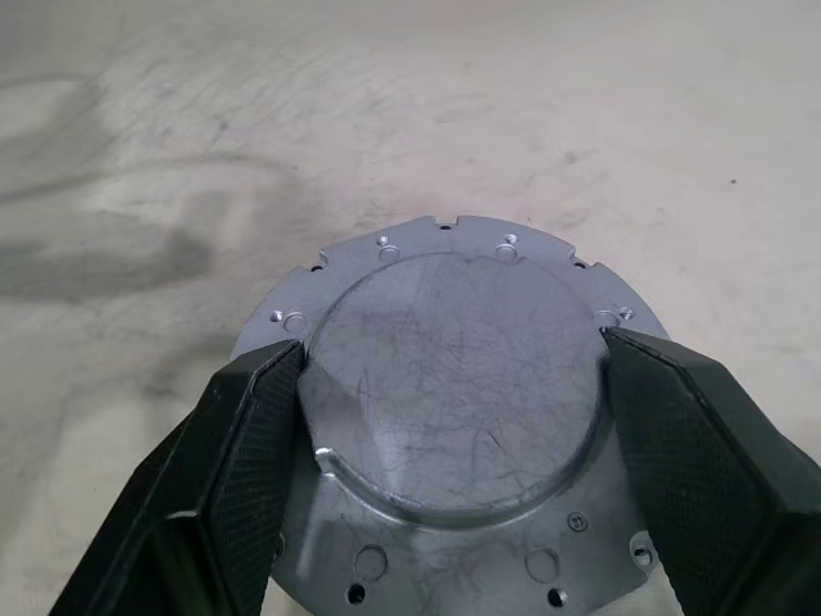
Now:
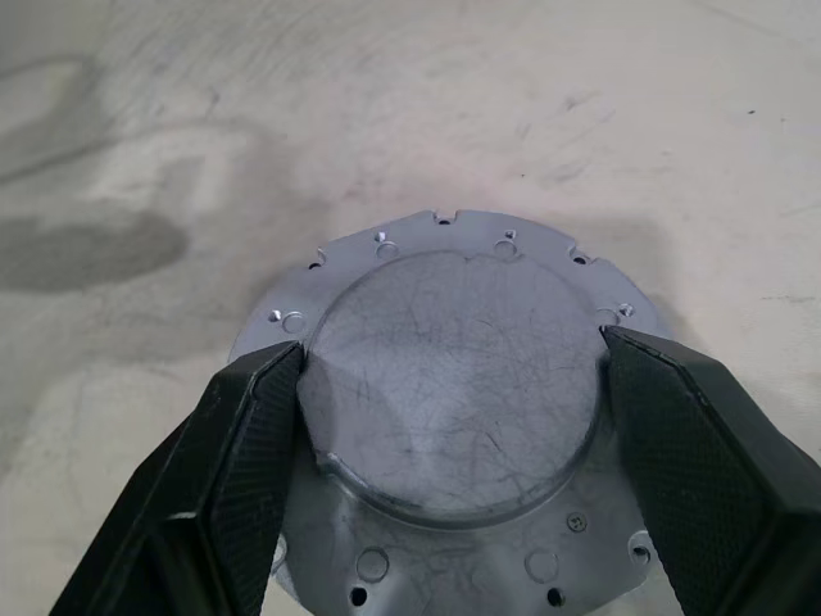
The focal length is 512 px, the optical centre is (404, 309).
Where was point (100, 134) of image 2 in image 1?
[101, 149]
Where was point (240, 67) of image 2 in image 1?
[250, 99]
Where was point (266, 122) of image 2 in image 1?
[276, 151]
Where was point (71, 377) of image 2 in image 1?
[55, 392]
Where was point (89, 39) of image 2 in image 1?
[94, 60]
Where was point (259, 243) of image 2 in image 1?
[267, 265]
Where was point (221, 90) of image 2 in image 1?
[230, 118]
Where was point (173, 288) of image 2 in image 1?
[174, 305]
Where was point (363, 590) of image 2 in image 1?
moved
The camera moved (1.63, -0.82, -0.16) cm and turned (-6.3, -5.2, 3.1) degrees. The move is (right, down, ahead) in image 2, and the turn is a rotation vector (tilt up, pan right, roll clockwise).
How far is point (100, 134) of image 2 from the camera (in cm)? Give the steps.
Same point in image 1: (101, 149)
Lens distortion: small
Without the rotation = (101, 149) rotated by (6.3, 5.2, -3.1) degrees = (141, 110)
Shift in x = 141 - 100 = 41 px
Pixels from centre = 141 - 404 = -263 px
Depth = (focal length × move right - pixels from centre × move ahead) / shift = (512 × 1.63 - (-263) × (-0.16)) / 41 = (834.56 - 42.08) / 41 = 792.48 / 41 = 19.3 cm
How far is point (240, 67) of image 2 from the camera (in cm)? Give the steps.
Same point in image 1: (250, 99)
Lens distortion: small
Without the rotation = (250, 99) rotated by (6.3, 5.2, -3.1) degrees = (280, 44)
Shift in x = 280 - 240 = 40 px
Pixels from centre = 280 - 404 = -124 px
Depth = (focal length × move right - pixels from centre × move ahead) / shift = (512 × 1.63 - (-124) × (-0.16)) / 40 = (834.56 - 19.84) / 40 = 814.72 / 40 = 20.4 cm
